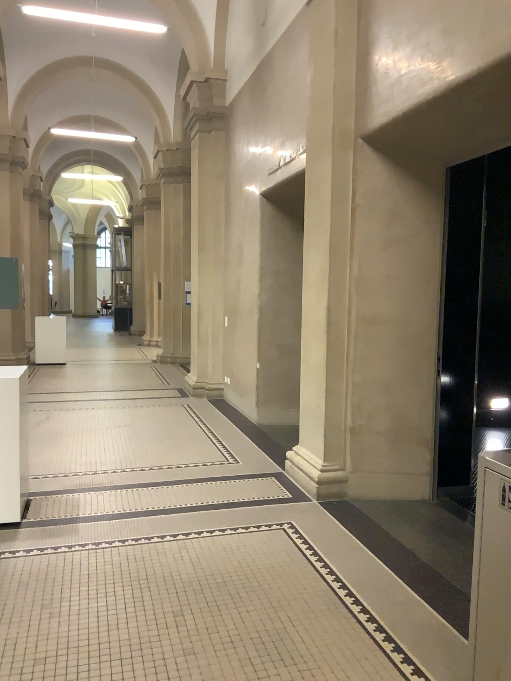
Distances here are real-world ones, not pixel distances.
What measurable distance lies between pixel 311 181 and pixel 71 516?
10.1ft

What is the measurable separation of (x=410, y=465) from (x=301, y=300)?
5.24ft

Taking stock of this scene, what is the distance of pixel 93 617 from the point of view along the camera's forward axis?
8.92 feet

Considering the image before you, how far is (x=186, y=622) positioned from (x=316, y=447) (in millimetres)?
2146

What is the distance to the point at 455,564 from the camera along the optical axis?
10.9 feet

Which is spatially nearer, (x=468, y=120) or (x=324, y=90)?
(x=468, y=120)

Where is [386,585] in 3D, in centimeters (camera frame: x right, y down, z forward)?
(71, 136, 306)

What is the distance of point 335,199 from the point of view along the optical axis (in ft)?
14.2

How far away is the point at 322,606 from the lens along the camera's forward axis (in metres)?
2.85

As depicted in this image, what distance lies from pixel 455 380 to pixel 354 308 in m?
0.98

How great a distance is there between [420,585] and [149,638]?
4.80 feet

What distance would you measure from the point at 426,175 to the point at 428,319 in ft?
3.53

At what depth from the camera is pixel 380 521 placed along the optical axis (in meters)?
3.91

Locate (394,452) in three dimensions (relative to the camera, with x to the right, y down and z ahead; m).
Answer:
(1.08, 0.92, 4.40)

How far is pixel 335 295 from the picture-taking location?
4.38m

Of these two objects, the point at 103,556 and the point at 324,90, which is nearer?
the point at 103,556

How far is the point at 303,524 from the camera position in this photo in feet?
12.6

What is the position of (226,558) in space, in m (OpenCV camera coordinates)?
(-0.17, 1.32, 3.33)

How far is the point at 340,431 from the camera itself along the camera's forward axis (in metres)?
4.41

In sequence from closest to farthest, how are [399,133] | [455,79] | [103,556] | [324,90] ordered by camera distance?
[455,79]
[103,556]
[399,133]
[324,90]

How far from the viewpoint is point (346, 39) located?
4.25m

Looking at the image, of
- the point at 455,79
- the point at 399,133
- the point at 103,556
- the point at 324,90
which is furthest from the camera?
the point at 324,90
